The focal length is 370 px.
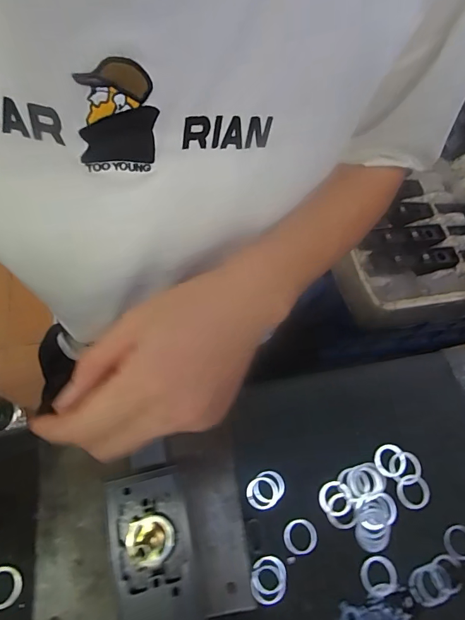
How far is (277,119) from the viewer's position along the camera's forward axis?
0.720 ft

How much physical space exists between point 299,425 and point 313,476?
0.042 metres

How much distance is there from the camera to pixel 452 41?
22.6 centimetres

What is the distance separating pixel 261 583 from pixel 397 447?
0.512 ft

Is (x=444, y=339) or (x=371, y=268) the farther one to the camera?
(x=444, y=339)

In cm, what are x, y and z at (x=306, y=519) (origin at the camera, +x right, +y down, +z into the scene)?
(5.9, 16.8, 30.0)

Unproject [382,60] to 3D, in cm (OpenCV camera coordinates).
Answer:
(9.1, -15.2, 22.8)

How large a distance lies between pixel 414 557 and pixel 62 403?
29.0 centimetres

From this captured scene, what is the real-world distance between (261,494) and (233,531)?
4.0 centimetres

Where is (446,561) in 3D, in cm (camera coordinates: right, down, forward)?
(16.9, 19.9, 29.5)

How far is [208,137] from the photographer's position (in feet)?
0.699

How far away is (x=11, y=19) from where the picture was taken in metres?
0.152

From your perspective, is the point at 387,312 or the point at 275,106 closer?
the point at 275,106

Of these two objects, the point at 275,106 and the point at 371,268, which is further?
the point at 371,268

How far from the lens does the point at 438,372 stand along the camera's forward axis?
35.8 centimetres

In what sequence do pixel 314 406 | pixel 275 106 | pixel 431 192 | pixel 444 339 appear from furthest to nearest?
pixel 444 339 > pixel 431 192 > pixel 314 406 > pixel 275 106

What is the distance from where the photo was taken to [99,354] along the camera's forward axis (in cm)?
22.3

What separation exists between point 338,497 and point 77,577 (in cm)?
20.3

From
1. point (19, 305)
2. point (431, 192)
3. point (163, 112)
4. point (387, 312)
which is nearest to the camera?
point (163, 112)

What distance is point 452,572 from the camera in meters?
0.292

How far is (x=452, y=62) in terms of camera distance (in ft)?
0.775

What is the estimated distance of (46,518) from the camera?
269 millimetres

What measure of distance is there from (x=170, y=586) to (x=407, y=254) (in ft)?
1.811
